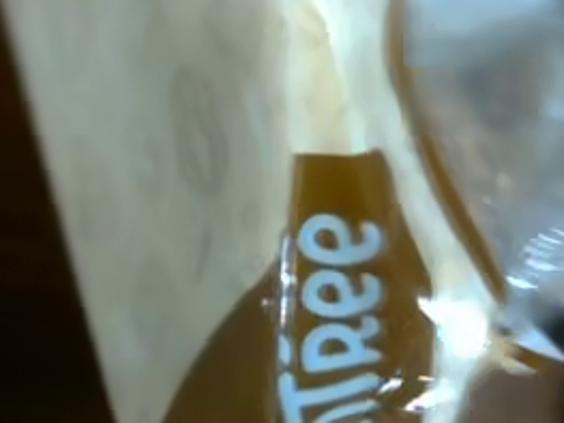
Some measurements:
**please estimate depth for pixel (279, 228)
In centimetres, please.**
11.7 centimetres.

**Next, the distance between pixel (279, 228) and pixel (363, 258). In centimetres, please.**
Roughly 2.5 centimetres in a straight line.

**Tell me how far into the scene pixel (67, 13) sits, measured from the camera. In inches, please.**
I'd estimate 2.8 inches.

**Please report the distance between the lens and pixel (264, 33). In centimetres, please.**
Close to 10.0 centimetres.

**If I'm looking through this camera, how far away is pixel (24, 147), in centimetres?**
About 7.2 centimetres.

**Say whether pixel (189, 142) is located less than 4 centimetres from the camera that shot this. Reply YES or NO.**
NO

